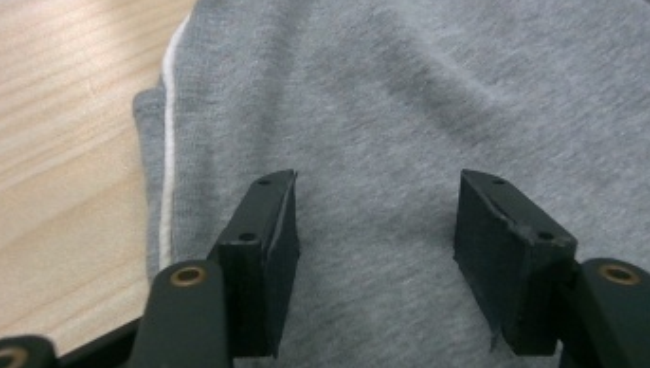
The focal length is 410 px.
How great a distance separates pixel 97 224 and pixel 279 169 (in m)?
0.055

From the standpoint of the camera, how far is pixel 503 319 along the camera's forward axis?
7.6 cm

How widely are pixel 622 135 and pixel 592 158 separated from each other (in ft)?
0.046

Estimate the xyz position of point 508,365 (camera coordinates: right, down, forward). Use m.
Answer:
(0.038, 0.037, 0.083)

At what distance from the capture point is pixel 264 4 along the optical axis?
0.478 ft

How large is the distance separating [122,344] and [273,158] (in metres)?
0.058

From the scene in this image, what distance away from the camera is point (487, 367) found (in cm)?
8.3

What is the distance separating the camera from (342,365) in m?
0.085

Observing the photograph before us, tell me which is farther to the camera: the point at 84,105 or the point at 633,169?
the point at 84,105

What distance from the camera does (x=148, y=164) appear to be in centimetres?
11.8

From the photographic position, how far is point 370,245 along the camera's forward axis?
95 mm

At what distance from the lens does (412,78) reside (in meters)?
0.122

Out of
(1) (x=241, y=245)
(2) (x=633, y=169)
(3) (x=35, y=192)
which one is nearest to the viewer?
(1) (x=241, y=245)

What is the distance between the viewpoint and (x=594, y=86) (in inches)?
4.74

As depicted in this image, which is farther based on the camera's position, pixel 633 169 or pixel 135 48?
pixel 135 48

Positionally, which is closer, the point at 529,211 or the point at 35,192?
the point at 529,211

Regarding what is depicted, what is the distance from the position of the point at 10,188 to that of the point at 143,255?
0.161 feet

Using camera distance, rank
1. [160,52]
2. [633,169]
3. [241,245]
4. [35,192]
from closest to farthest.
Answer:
[241,245] → [633,169] → [35,192] → [160,52]

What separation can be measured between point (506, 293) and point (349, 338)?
3.3cm

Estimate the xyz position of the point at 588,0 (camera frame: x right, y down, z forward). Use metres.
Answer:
(0.094, -0.066, 0.140)

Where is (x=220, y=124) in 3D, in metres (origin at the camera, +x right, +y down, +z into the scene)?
(-0.029, -0.017, 0.116)

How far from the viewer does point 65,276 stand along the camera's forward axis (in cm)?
11.2
